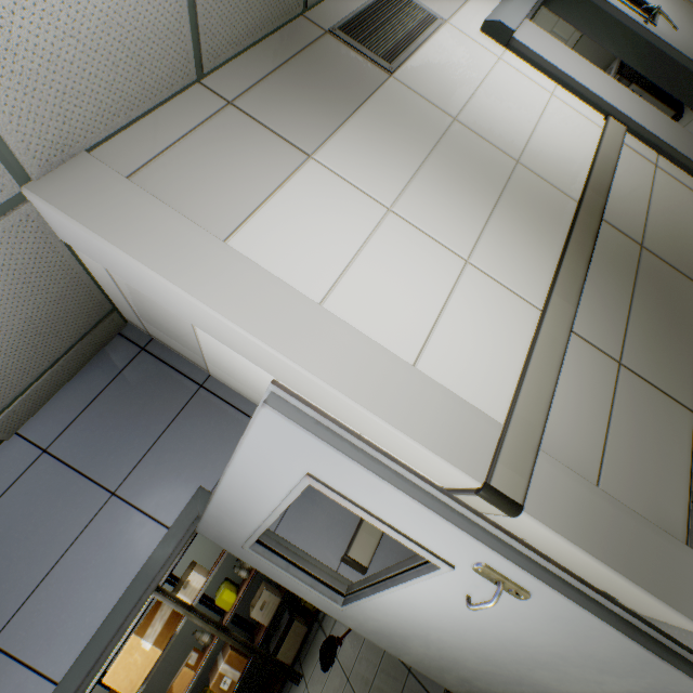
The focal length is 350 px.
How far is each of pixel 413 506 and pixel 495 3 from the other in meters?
4.12

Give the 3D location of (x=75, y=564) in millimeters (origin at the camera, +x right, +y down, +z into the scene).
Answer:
(-1539, 1238, 1966)

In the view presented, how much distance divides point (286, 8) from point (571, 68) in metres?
2.28

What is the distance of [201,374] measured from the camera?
2.51 m

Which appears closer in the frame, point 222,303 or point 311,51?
point 222,303

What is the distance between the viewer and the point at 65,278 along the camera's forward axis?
176cm

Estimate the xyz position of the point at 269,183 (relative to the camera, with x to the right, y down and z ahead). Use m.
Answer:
(-0.38, -0.80, 1.70)

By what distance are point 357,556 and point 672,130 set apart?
4145mm

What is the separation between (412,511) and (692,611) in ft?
4.36

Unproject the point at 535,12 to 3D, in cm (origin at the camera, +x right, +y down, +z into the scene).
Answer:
(177, -312, 324)

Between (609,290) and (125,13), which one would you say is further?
(609,290)

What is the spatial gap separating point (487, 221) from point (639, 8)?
4228 mm

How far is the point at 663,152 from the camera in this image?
2.80 metres

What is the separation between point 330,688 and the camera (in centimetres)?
370

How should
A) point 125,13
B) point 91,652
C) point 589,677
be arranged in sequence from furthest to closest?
point 91,652 → point 589,677 → point 125,13

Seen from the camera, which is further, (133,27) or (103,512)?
(103,512)

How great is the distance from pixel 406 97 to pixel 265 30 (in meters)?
0.91

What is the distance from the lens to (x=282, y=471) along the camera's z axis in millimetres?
1375

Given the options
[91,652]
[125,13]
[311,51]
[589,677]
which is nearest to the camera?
[125,13]

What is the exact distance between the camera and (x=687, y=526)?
63.9 inches

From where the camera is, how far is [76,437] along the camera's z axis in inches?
85.7

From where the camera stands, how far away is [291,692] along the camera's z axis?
443 centimetres

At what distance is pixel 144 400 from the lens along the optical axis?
2352 millimetres
